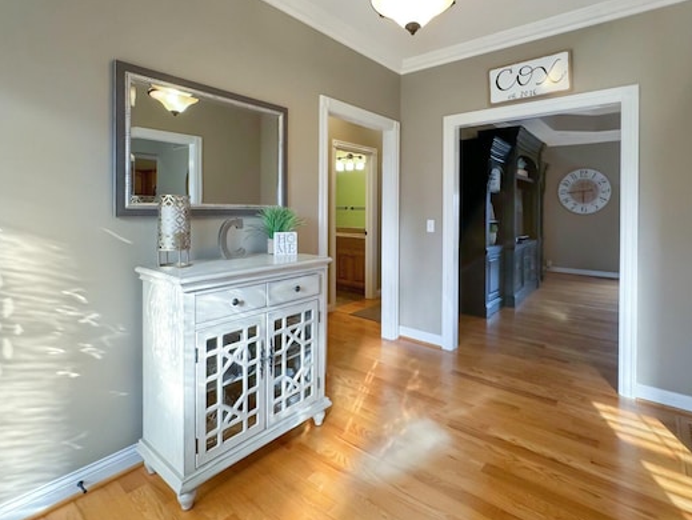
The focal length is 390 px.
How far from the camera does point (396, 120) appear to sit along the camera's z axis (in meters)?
3.71

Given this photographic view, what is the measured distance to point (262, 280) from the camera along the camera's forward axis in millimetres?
1882

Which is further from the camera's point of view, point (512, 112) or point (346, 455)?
point (512, 112)

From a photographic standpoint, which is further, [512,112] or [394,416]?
[512,112]

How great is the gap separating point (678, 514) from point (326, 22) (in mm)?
3372

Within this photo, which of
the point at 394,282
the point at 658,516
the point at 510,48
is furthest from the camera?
the point at 394,282

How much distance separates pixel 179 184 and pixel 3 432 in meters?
1.27

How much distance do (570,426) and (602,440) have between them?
0.18 metres

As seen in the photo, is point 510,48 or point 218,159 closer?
point 218,159

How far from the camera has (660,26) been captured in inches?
97.2

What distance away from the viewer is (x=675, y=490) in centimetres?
170

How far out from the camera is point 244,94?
2354mm

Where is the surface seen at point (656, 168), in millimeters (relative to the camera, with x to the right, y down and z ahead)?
(1986, -580, 2482)

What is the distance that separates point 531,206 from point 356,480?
5897 mm

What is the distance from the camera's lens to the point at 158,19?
1.96 meters

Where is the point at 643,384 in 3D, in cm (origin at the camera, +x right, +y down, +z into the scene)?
(200, 84, 258)

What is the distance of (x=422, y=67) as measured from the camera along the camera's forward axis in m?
3.59

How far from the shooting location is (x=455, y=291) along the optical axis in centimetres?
356

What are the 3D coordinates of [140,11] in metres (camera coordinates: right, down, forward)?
(-0.96, -1.16, 1.90)

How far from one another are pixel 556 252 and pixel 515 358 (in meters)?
6.08

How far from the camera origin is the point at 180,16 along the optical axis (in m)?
2.05

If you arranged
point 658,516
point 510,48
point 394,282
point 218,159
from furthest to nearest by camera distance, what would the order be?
1. point 394,282
2. point 510,48
3. point 218,159
4. point 658,516

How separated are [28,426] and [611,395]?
3.28 metres
